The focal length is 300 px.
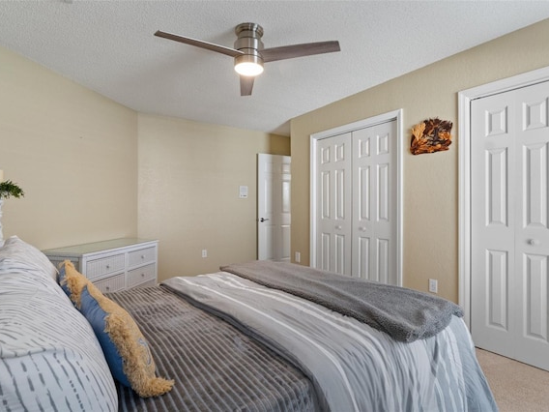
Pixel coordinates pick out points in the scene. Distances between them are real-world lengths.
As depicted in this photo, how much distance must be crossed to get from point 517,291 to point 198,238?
382 cm

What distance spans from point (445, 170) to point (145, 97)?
3301 mm

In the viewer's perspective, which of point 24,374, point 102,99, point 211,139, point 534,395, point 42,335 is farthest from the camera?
point 211,139

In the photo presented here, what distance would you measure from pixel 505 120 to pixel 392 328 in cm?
208

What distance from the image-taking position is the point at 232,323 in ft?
4.40

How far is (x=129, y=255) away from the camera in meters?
3.20

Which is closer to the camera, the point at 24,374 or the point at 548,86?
the point at 24,374

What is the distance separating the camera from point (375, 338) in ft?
3.79

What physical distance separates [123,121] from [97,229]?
1.40 metres

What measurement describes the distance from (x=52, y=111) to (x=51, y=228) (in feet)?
3.62

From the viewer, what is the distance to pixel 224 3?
187 cm

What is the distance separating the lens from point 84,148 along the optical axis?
3212mm

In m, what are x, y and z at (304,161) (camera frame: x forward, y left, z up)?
(4.21, -0.43, 0.64)

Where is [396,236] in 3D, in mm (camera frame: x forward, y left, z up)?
(3042, -1261, -314)

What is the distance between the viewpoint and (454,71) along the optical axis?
2.56 m

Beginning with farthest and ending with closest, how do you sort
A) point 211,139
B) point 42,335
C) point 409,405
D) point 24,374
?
point 211,139
point 409,405
point 42,335
point 24,374

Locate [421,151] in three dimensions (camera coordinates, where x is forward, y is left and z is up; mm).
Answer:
(2787, -1395, 516)

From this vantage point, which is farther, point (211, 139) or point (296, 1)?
point (211, 139)

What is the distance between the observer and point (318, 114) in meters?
3.97

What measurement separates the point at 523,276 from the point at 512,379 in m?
0.73

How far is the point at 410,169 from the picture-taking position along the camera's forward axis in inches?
114

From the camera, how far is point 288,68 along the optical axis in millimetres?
2746

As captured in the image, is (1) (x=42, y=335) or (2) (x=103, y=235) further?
(2) (x=103, y=235)
